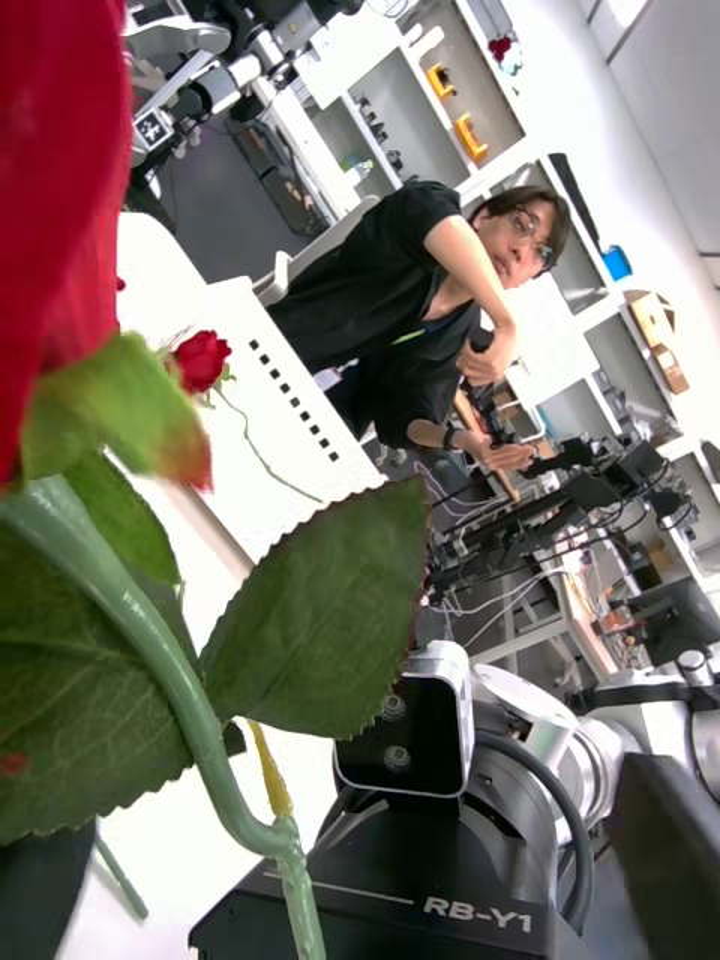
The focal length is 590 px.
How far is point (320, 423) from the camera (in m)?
0.873
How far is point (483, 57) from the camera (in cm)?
407.1
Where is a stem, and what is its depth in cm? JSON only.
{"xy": [246, 431], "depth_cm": 84.3}
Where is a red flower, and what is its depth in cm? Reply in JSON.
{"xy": [201, 362], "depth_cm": 71.5}
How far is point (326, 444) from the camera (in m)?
0.881
